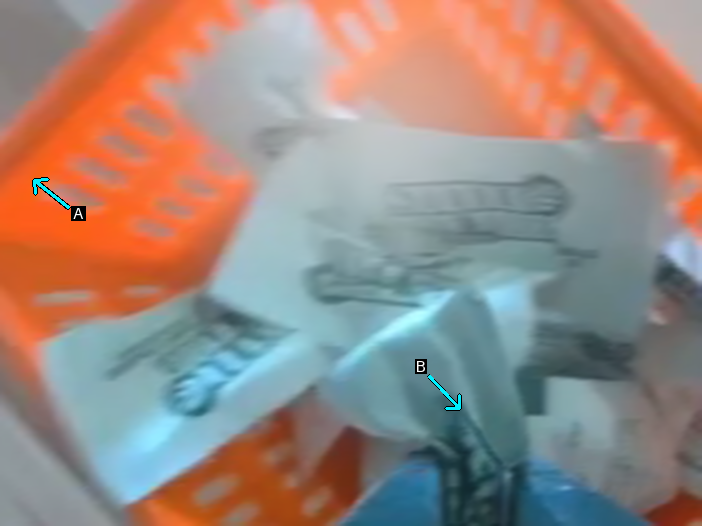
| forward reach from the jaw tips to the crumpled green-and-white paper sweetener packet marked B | 17mm |
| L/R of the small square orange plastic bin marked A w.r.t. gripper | left |
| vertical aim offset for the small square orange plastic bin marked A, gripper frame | up 40mm |
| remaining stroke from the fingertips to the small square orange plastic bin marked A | 38mm |
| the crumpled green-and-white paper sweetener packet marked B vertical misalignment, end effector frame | up 4mm |
